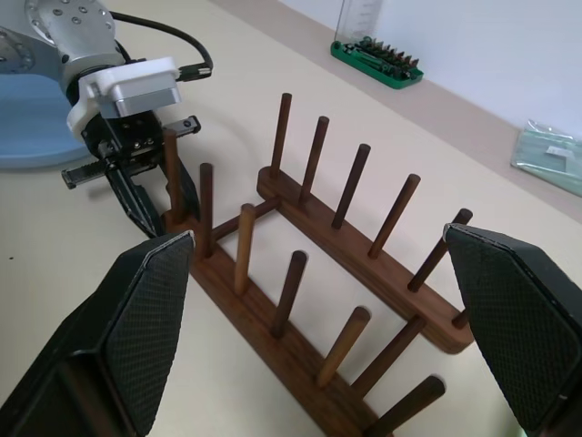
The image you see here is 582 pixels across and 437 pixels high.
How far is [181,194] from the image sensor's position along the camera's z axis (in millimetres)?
262

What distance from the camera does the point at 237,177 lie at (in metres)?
0.339

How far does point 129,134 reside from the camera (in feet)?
0.814

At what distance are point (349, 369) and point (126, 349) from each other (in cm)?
18.8

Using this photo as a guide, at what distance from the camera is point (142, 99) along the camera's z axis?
8.33 inches

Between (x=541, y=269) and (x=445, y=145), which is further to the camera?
(x=445, y=145)

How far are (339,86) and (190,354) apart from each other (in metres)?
0.461

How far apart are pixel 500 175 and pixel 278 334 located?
37.4 cm

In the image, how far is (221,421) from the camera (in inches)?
7.39

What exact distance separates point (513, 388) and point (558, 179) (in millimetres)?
502

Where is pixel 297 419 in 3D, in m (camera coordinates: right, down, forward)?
(0.006, 0.111, 0.196)

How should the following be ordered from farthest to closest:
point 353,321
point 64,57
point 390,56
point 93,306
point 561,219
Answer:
point 390,56, point 561,219, point 64,57, point 353,321, point 93,306

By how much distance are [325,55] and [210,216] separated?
1.633 feet

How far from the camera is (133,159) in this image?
26.0cm

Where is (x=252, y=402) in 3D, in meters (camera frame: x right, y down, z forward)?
(-0.019, 0.102, 0.197)

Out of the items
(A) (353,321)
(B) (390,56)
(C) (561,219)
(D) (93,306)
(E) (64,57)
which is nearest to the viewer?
(D) (93,306)

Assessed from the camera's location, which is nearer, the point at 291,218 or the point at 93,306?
the point at 93,306

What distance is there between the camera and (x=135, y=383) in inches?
2.56

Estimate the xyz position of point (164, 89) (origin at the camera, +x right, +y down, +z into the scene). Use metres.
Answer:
(-0.075, -0.078, 0.218)

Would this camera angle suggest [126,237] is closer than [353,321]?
No

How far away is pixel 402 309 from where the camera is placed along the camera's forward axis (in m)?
0.256

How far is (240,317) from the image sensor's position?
0.228m

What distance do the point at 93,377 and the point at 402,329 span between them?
0.232 metres
